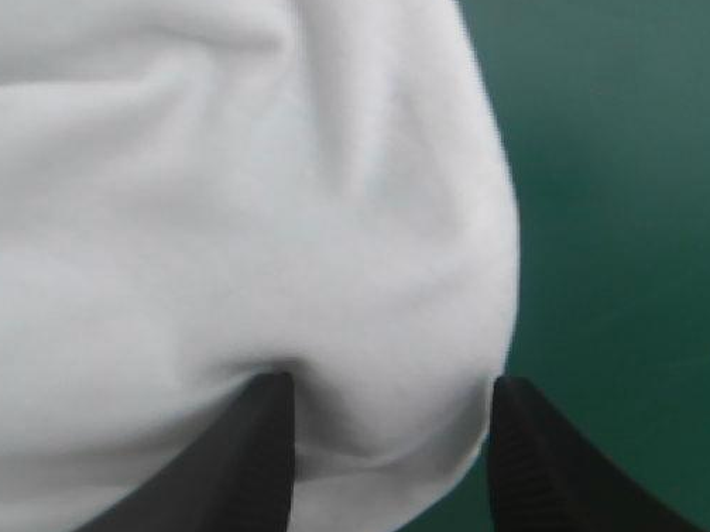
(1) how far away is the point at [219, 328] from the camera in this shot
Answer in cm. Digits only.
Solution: 12.1
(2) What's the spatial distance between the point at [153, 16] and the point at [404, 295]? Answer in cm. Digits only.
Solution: 5.9
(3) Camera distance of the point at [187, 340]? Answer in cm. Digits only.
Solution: 12.1
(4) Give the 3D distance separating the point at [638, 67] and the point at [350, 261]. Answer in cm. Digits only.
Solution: 5.7
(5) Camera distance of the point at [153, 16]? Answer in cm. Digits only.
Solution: 10.1
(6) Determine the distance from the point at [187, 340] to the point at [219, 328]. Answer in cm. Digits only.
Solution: 0.6
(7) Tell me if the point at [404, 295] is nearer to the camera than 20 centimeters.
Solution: Yes.
